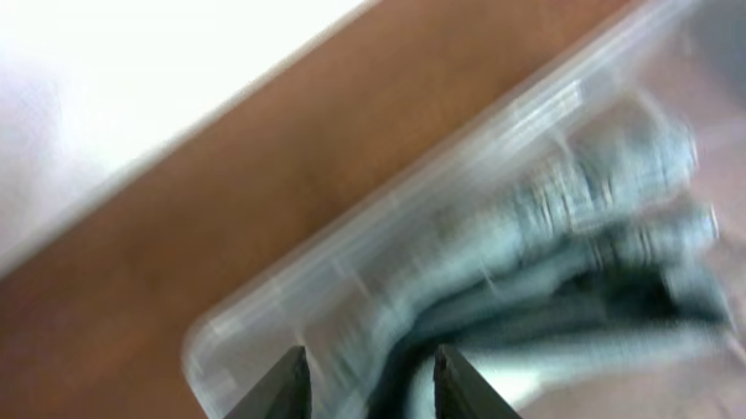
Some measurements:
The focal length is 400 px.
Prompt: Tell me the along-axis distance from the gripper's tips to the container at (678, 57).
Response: 29.1cm

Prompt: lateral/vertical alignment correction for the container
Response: 25.4cm right and 5.1cm up

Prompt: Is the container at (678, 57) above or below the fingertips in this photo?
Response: above

